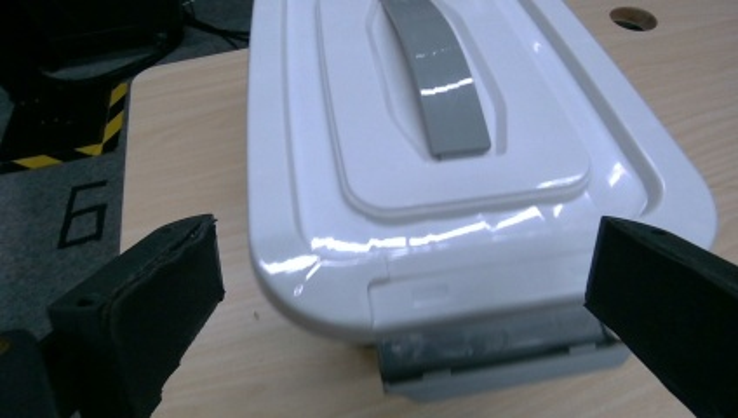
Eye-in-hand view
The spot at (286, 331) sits 24.2 centimeters from the camera.
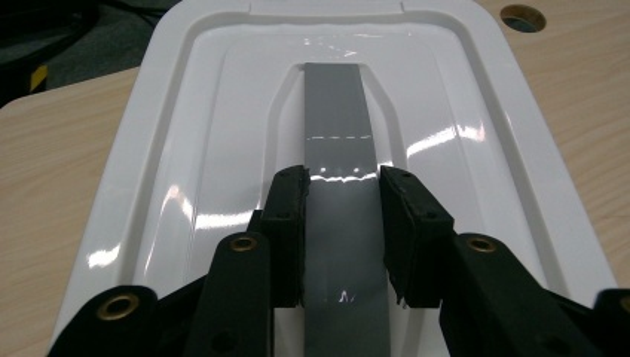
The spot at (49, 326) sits 21.3 centimeters from the camera.
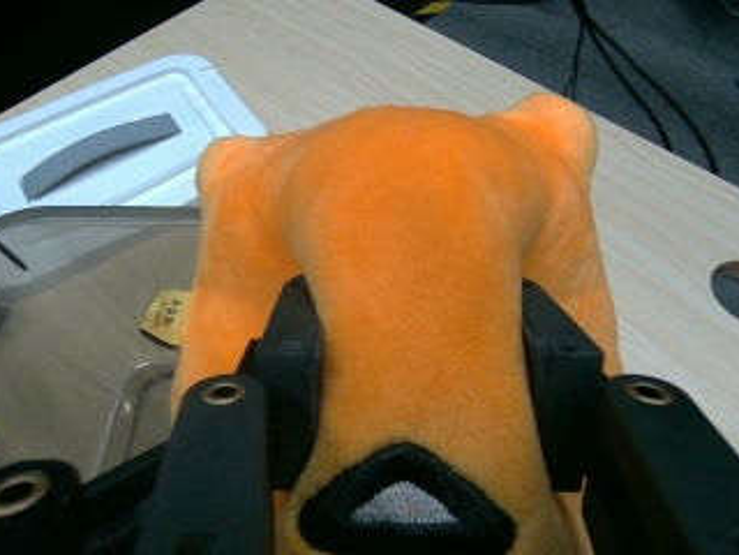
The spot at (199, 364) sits 11.2 centimeters from the camera.
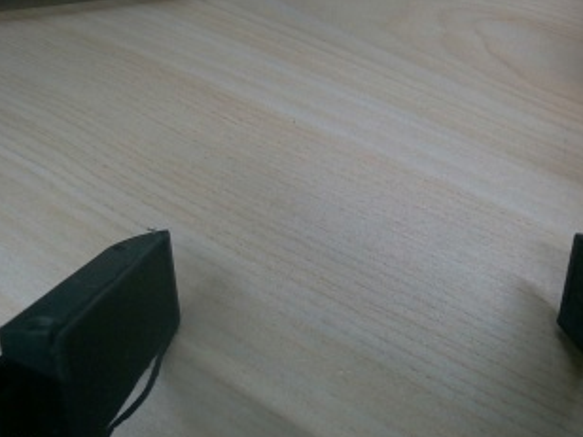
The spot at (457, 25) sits 14.4 centimeters from the camera.
